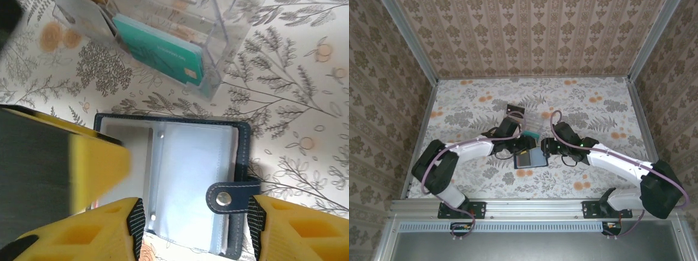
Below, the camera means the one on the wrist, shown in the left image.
Query: Which way must you shift to be aligned with the teal card at 161,57: left or right?
Result: left
Query: From the fingertips, how far forward (along the gripper axis) is the teal card at 161,57?
Result: approximately 12.2 centimeters
